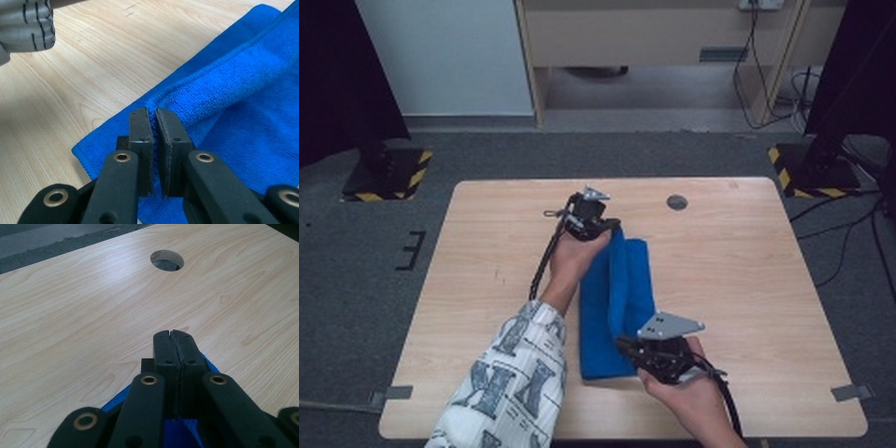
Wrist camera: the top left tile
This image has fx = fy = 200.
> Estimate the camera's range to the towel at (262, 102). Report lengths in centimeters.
~21.4 centimeters
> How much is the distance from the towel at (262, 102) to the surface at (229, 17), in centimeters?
~17.0 centimeters
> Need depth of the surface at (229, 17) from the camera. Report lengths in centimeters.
~31.7 centimeters
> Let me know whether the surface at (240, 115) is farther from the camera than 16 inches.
no
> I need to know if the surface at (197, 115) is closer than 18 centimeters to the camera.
yes
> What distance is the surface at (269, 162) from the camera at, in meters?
~0.177 meters
